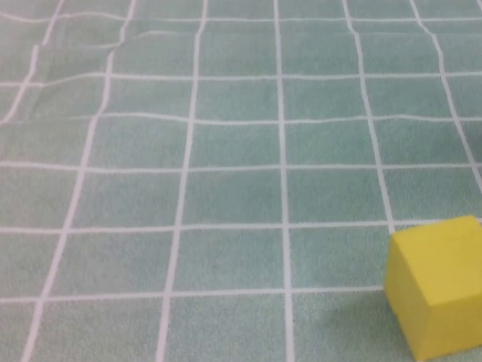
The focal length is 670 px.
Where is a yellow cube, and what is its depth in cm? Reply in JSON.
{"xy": [448, 286], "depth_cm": 22.7}
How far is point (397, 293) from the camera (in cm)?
25.2
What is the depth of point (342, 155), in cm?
33.6
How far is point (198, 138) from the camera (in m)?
0.34
